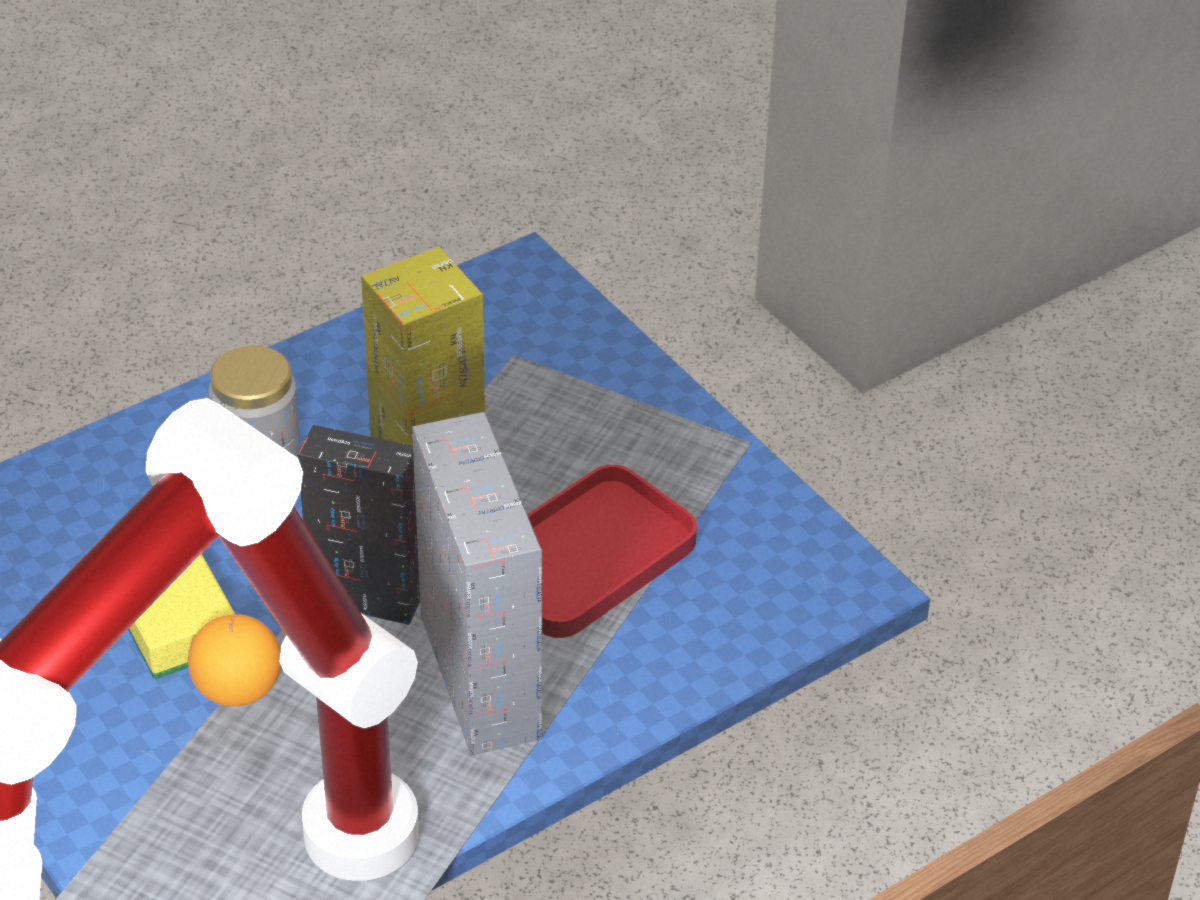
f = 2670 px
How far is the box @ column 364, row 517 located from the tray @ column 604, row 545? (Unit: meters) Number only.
0.24

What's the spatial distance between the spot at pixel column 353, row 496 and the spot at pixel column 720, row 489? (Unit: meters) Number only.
0.36

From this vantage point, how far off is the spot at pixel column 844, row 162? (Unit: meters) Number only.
3.31

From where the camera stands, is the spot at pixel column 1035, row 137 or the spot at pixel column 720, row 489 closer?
spot at pixel column 720, row 489

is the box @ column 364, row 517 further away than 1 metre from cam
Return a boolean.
true

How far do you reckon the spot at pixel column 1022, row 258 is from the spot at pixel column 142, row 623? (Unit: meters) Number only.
1.74

